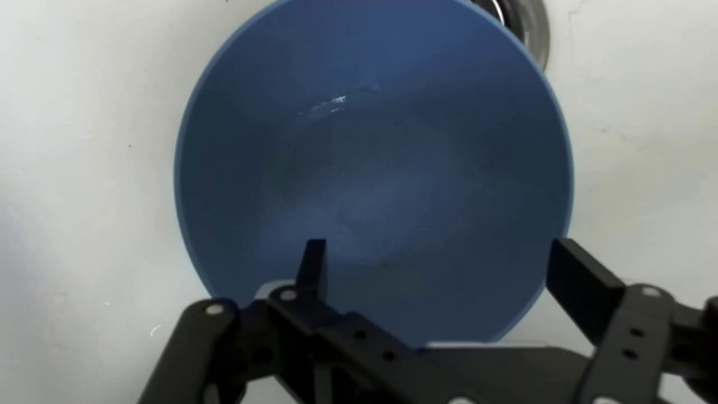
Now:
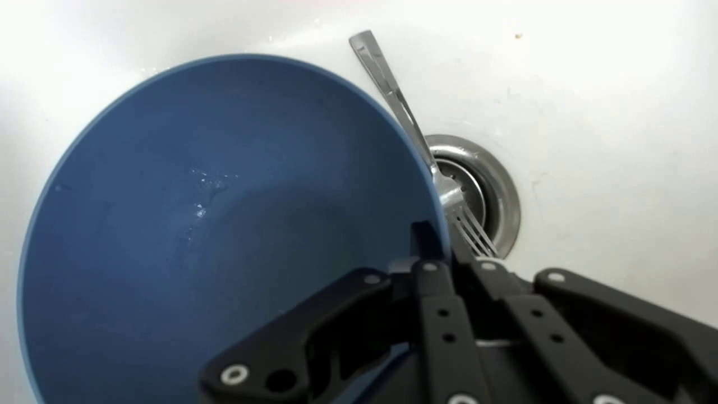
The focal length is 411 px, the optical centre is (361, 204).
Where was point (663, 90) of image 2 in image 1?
out of view
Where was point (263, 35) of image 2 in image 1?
out of view
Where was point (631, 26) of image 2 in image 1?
out of view
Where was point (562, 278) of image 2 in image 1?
on the gripper
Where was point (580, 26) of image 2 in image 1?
out of view
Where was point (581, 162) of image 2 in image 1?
out of view
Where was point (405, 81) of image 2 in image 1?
out of view
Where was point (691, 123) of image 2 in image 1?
out of view
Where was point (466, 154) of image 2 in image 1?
out of view
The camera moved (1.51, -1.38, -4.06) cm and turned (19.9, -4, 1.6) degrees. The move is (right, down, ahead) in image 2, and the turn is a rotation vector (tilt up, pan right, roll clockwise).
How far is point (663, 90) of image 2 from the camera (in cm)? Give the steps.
Match in image 1: out of view, so can't triangulate
Depth ≈ 33.6 cm
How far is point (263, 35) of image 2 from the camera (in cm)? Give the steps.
Match in image 1: out of view, so can't triangulate
Depth ≈ 31.2 cm
